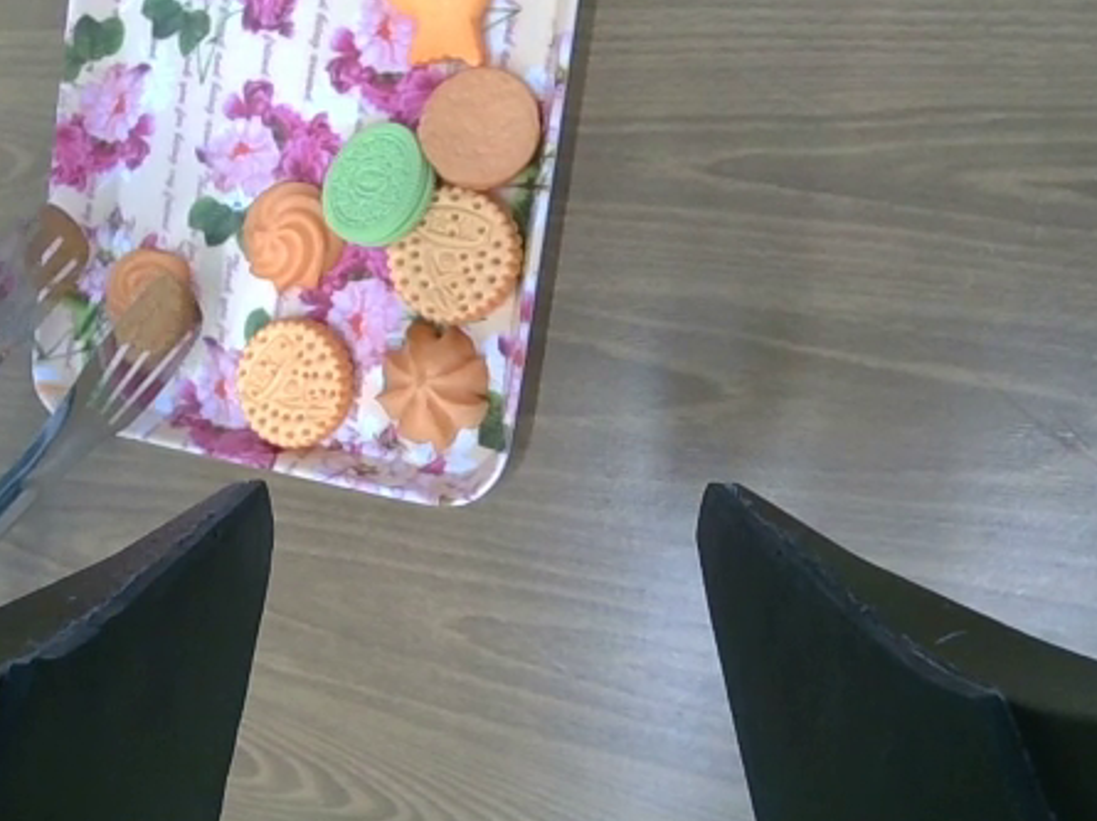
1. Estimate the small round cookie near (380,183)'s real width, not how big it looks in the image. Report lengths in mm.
41 mm
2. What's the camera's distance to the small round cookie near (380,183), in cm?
33.2 cm
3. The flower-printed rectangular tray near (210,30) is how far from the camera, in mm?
375 mm
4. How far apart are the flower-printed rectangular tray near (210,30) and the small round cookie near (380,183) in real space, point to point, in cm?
10.9 cm
